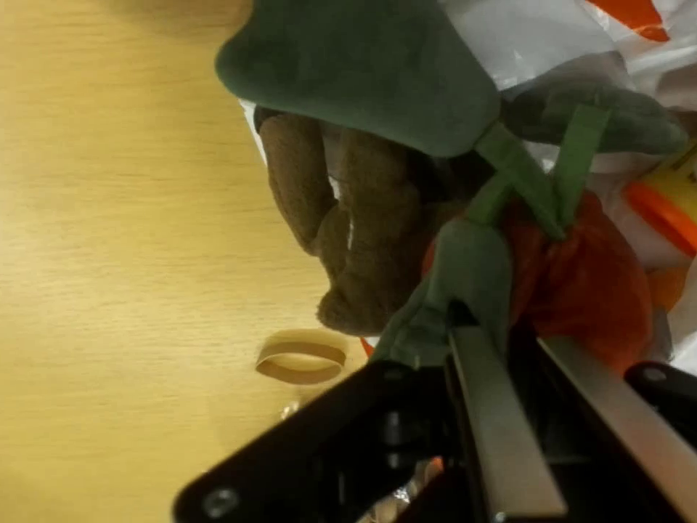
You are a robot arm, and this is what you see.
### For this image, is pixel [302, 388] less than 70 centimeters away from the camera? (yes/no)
Yes

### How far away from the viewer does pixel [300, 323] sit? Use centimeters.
About 33.5 centimeters

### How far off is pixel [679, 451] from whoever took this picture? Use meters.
About 0.082 meters

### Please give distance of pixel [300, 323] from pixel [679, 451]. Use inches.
About 10.5 inches

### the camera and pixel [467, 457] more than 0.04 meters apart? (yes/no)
Yes

